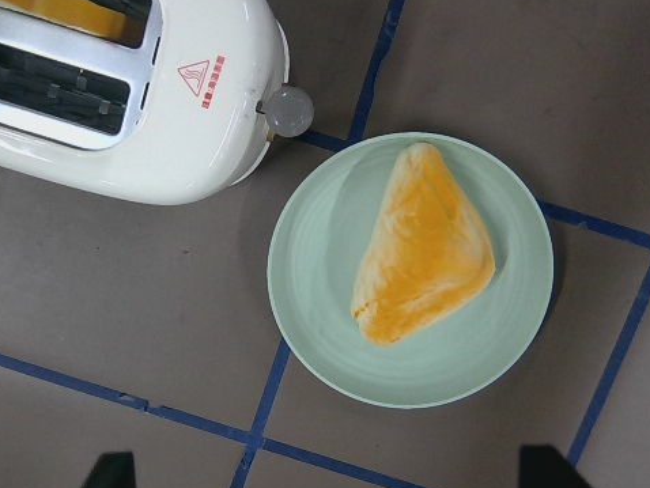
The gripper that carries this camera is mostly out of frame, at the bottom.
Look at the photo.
**Question:** Determine how far the end effector tips are from the toaster. Measure in cm. Tell me briefly.
**Answer:** approx 19.4 cm

